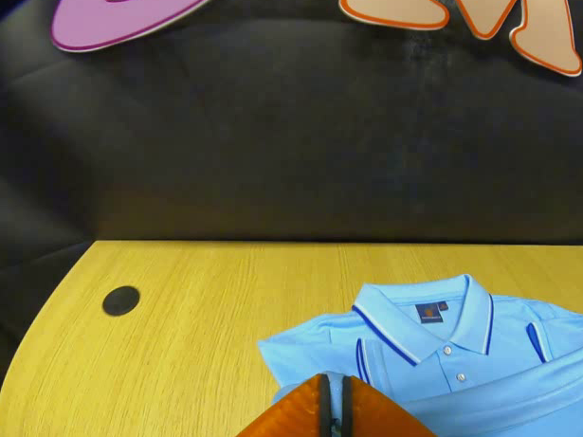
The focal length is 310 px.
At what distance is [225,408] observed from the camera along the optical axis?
0.641ft

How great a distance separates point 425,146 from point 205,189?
25.0 centimetres

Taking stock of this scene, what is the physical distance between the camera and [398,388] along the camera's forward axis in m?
0.202

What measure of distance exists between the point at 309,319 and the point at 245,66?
0.287m

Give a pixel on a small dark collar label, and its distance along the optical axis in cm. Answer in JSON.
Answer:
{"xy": [430, 312], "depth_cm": 27.4}

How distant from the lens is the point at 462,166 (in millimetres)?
311

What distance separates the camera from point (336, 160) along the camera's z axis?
31.6 cm

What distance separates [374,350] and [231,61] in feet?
1.105

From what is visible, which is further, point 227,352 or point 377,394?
point 227,352

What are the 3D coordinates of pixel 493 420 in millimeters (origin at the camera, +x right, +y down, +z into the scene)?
(139, 160, 132)

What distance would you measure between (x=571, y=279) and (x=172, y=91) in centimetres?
59.4

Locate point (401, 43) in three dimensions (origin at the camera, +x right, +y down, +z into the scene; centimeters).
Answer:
(9.6, -20.2, 23.8)

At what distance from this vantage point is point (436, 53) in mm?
240

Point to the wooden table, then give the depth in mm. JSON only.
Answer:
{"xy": [161, 365], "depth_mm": 232}

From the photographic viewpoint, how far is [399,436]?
0.230 ft

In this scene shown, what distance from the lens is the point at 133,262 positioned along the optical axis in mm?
378

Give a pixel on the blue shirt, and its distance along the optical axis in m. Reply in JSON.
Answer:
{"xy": [483, 355], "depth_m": 0.216}

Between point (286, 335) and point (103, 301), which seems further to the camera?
point (103, 301)

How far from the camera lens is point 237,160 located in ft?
1.043

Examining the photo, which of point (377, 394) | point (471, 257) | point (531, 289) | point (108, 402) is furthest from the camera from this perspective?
point (471, 257)
